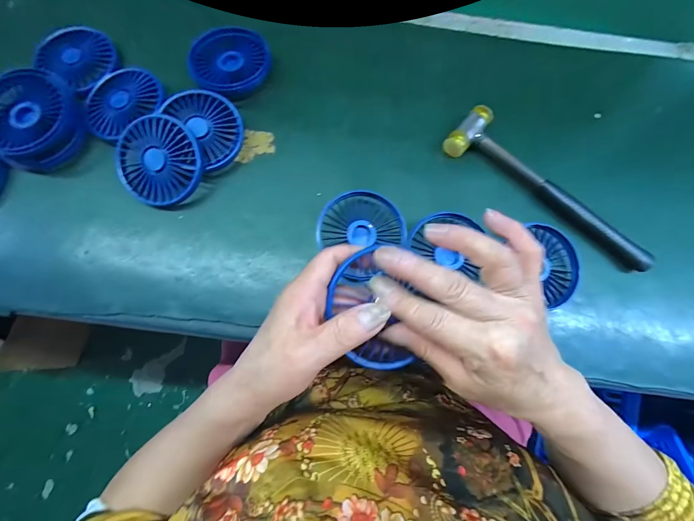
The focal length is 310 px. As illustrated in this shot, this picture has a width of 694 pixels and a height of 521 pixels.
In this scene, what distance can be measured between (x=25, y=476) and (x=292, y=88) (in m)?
1.236

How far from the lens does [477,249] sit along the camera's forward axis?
0.602ft

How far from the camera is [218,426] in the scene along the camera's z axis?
0.211 m

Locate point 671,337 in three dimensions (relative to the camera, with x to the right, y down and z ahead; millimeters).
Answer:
(327, 77, 314)

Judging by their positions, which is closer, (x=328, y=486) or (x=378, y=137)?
(x=328, y=486)

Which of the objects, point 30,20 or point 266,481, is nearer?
point 266,481

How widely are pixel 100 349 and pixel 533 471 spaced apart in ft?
3.824

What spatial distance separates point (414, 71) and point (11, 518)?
54.94 inches

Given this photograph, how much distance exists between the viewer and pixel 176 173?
12.43 inches

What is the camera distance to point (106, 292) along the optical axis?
31.4cm

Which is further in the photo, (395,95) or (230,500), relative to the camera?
(395,95)

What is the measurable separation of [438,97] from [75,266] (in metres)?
0.440

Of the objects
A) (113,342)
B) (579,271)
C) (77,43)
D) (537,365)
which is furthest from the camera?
(113,342)

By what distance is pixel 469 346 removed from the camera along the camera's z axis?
17.8 cm

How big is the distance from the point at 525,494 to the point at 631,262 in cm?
26.4

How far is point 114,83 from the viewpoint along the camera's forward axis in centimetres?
34.7

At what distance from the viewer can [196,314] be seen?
12.12 inches

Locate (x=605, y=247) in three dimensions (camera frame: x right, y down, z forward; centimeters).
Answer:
(27.0, -1.3, 32.4)

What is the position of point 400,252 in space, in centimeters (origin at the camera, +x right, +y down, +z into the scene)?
(3.3, -0.5, 19.2)

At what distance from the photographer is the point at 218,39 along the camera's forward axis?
1.146 ft

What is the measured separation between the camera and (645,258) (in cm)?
31.3

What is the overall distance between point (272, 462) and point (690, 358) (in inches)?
16.11

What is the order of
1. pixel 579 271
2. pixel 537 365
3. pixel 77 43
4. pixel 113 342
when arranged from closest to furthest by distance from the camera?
pixel 537 365 → pixel 579 271 → pixel 77 43 → pixel 113 342
